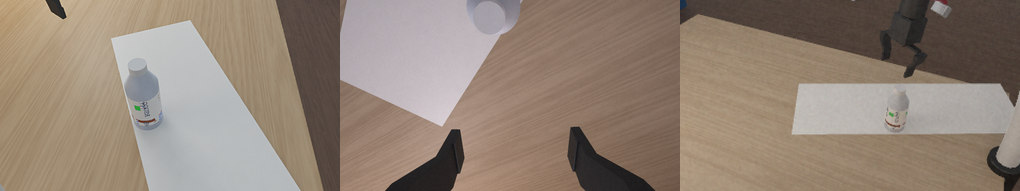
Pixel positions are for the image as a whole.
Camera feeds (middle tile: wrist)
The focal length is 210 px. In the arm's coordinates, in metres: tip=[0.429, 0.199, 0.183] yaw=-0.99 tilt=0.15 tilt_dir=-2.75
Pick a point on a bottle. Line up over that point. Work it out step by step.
Bottle: pixel (493, 15)
Where the gripper would land: (516, 30)
Error right in the picture ≈ -0.019 m
Error up in the picture ≈ 0.058 m
Picture right, in the arm's axes = (cos(yaw), sin(yaw)) = (cos(-0.99), sin(-0.99)) = (0.549, -0.836)
Picture up, in the arm's axes = (-sin(yaw), cos(yaw)) = (0.836, 0.549)
Move = error right × picture right + error up × picture up = -0.019 × (0.549, -0.836) + 0.058 × (0.836, 0.549) = (0.038, 0.048) m
New position = tip + move = (0.429, 0.199) + (0.038, 0.048) = (0.467, 0.247) m
Distance to move = √(0.038² + 0.048²) = 0.061 m
Lined up before moving (within 0.02 m)? 0.061 ≥ 0.02, so no
